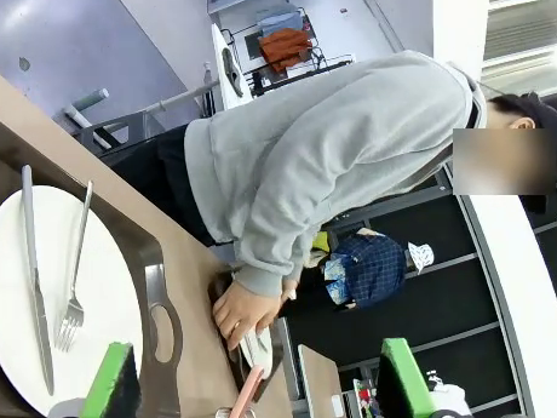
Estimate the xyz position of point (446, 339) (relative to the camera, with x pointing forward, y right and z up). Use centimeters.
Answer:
(379.0, 157.8, -120.0)

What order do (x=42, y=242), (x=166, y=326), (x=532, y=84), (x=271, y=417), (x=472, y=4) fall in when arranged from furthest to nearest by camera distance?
(x=532, y=84) → (x=472, y=4) → (x=271, y=417) → (x=166, y=326) → (x=42, y=242)

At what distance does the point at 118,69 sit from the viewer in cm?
258.6

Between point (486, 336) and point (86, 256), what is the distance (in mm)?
3983

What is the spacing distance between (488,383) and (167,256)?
3792 millimetres

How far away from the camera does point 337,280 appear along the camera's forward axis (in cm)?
326.8

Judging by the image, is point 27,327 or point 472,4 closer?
point 27,327

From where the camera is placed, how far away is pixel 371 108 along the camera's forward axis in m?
0.75

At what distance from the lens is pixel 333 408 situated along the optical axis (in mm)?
2383

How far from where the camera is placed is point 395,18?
3.74 metres

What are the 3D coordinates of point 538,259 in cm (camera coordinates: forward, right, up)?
(342.8, 231.0, -42.4)

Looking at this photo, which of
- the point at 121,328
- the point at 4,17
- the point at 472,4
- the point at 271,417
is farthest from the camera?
the point at 472,4

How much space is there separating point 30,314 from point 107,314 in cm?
12.7

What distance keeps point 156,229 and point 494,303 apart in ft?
12.45

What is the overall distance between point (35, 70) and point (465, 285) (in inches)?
150.99

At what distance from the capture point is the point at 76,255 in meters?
0.44

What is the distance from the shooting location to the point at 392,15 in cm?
373.2

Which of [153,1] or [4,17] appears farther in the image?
[153,1]

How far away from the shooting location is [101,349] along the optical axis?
0.44 metres

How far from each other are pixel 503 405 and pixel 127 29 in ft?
14.44

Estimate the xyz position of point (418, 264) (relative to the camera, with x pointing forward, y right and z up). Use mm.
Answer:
(3587, 1187, -462)

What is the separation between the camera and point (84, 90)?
6.917 feet

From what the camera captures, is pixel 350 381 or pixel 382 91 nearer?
pixel 382 91
